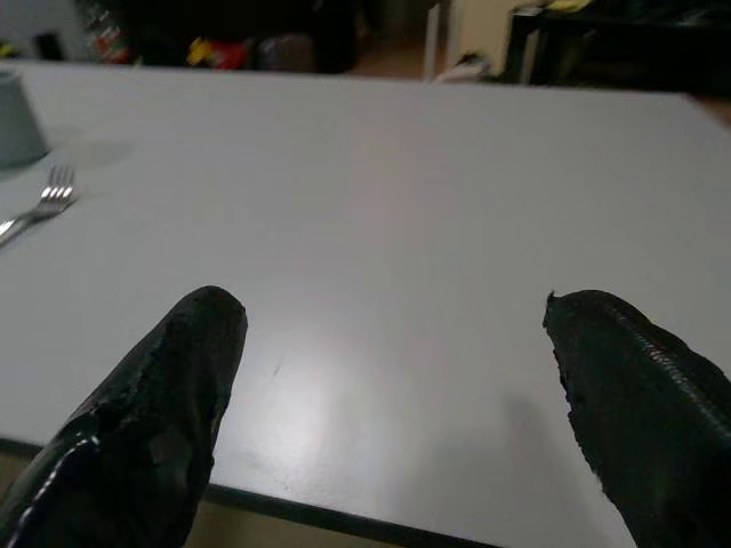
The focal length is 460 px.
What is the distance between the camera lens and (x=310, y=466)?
18.7 cm

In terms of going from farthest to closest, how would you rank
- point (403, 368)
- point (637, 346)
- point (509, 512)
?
point (403, 368) > point (509, 512) > point (637, 346)

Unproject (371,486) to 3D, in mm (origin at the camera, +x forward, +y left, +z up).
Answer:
(181, -2, -85)

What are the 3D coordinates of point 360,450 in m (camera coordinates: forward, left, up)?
(0.192, 0.002, -0.075)

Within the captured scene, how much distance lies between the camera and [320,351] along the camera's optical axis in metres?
0.234

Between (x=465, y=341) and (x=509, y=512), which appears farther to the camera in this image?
(x=465, y=341)

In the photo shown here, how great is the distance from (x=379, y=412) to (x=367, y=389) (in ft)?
0.043

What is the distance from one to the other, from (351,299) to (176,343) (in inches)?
7.63

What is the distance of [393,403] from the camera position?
0.210 metres

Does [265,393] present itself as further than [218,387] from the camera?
Yes

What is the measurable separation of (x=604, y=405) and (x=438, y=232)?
25.1cm

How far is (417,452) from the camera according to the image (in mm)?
192

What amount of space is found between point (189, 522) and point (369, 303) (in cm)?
19.7

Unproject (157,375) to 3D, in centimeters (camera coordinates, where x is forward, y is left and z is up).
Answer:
(6.7, 3.0, -1.5)

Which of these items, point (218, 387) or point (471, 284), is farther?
point (471, 284)

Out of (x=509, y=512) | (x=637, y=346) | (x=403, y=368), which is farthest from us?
(x=403, y=368)

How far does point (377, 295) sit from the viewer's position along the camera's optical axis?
0.269 metres

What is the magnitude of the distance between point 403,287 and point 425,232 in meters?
0.065

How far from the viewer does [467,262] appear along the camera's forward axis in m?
0.299

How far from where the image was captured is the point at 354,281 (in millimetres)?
280

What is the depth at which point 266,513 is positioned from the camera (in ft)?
0.595

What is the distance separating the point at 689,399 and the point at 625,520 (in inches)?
1.12

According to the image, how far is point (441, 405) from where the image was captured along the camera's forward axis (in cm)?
21.0
